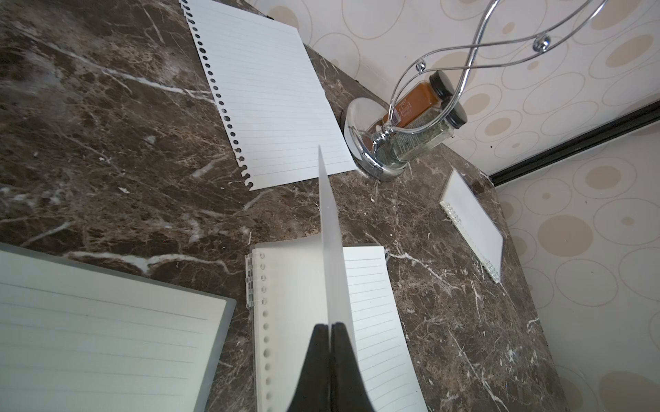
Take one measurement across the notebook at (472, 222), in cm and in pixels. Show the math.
True size ~ 21.5 cm
Opposite edges: (446, 183), (500, 263)
Size in the image = sqrt((500 - 446)**2 + (263 - 183)**2) = 97 px
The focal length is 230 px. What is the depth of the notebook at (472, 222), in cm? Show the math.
Depth = focal length * true size / size in the image = 230 * 21.5 / 97 = 51.0 cm
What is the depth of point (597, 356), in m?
0.52
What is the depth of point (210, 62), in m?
0.27
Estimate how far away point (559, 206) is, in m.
0.63
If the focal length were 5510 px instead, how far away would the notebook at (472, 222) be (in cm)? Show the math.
Depth = focal length * true size / size in the image = 5510 * 21.5 / 97 = 1221.3 cm
